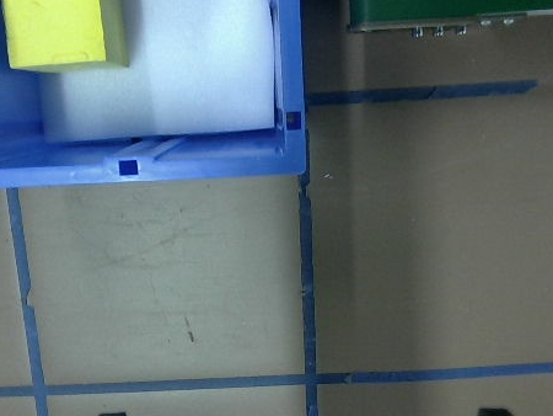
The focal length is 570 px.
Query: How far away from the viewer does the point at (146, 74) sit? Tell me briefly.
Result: About 41.6 cm.
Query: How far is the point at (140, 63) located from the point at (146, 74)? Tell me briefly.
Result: ~0.9 cm
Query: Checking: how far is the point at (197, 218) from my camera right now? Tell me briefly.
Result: Close to 46.0 cm.
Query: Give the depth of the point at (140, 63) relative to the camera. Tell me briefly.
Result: 41.5 cm from the camera.
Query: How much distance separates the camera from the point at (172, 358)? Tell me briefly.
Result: About 48.2 cm from the camera.
